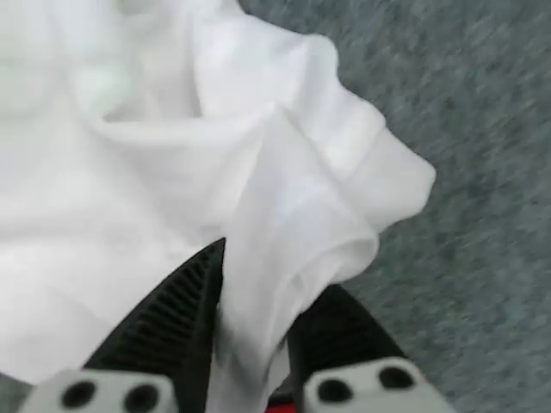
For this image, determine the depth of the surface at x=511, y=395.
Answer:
280 mm
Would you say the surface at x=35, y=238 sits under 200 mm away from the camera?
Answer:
yes
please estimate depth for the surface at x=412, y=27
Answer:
150 mm
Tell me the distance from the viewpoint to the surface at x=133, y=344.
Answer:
87 mm
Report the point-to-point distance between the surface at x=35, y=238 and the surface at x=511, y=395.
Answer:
319 mm
